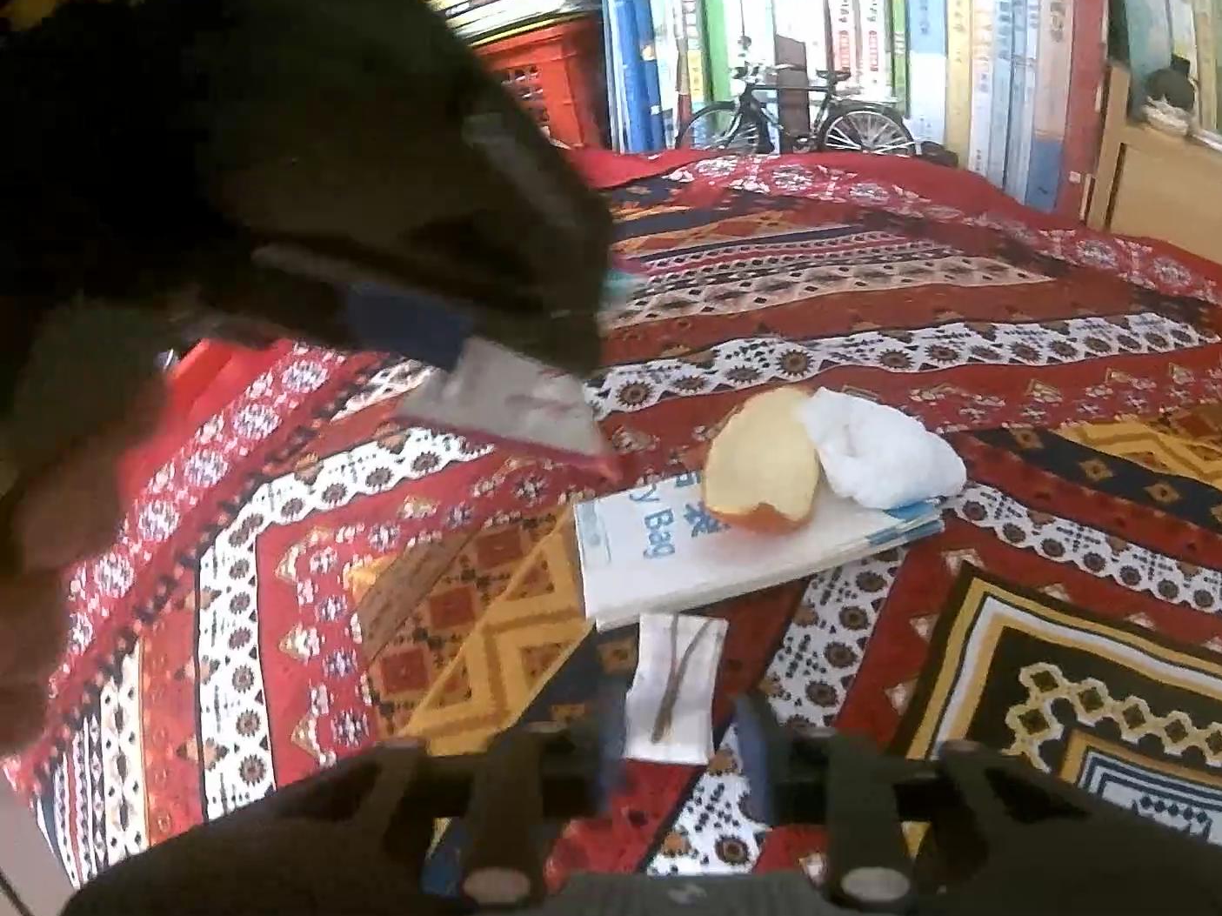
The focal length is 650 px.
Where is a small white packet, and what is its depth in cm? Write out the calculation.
Pixel: (675, 691)
Edges: (665, 764), (682, 614)
Size in pixels = √((682 − 665)² + (764 − 614)²) = 151 px
Real size ≈ 4.5 cm
Distance from the camera = focal length × real size ÷ size in pixels = 650 × 4.5 ÷ 151 = 19.4 cm
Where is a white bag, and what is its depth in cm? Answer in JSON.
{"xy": [697, 556], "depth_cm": 21.6}
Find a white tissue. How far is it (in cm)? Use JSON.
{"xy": [884, 451], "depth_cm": 20.9}
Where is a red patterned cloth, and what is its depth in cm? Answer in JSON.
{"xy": [1088, 408], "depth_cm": 24.7}
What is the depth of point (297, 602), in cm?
23.3
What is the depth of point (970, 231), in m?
0.349
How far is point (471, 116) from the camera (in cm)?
6.1
